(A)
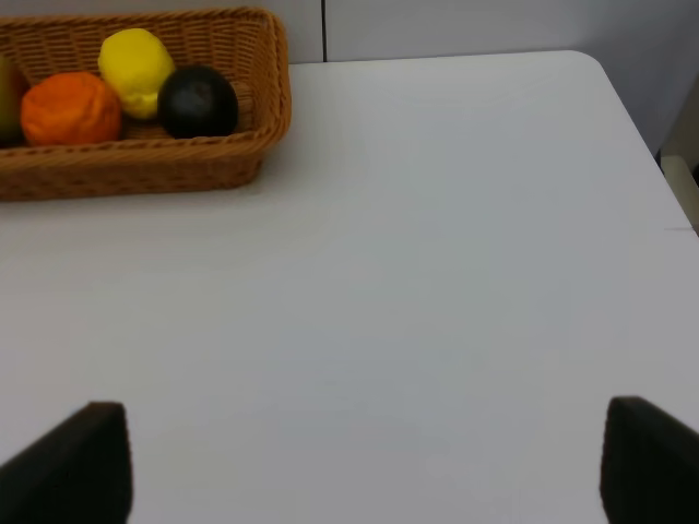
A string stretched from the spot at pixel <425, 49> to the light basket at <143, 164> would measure 32 centimeters.
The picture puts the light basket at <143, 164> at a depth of 47 centimeters.
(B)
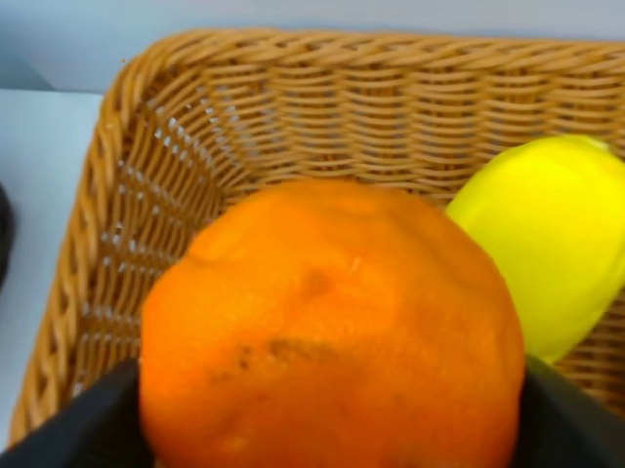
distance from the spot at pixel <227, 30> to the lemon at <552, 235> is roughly 13 centimeters
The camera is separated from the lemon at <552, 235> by 17 centimeters.
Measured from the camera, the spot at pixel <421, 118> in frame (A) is 59 centimeters away.
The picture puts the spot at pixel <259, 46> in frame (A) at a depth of 59 centimeters.
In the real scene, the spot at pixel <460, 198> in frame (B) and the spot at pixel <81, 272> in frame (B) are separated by 13 centimeters, point to point.
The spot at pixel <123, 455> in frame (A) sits 12 centimeters from the camera.
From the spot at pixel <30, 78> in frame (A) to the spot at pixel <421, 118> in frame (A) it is 35 centimeters.
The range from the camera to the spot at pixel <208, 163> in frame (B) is 24 centimeters.
